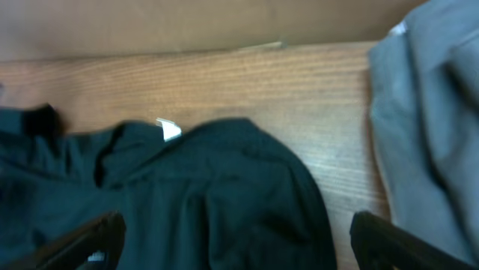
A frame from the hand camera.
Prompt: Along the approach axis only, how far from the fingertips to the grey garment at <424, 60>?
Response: approximately 9.7 centimeters

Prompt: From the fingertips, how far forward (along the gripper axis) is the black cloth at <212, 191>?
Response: approximately 12.8 centimeters

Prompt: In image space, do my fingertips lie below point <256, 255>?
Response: no

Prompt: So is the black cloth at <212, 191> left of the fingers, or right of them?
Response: left

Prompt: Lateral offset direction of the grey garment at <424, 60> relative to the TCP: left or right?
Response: right

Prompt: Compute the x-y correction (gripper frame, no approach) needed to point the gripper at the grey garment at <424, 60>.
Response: right 12.5 centimeters and up 4.9 centimeters

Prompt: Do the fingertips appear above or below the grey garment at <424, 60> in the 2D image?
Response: below

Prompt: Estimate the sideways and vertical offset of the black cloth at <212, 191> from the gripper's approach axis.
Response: left 2.6 centimeters and down 8.4 centimeters

